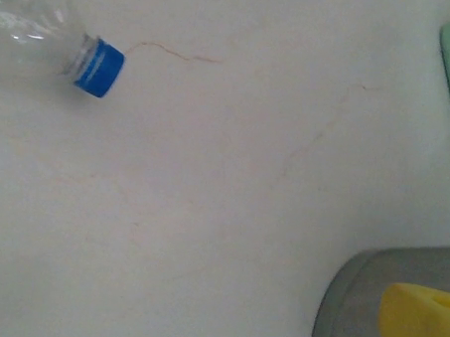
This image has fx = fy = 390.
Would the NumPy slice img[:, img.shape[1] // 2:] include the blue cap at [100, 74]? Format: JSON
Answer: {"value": "no"}
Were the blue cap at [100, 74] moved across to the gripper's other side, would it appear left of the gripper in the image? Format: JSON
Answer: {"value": "no"}
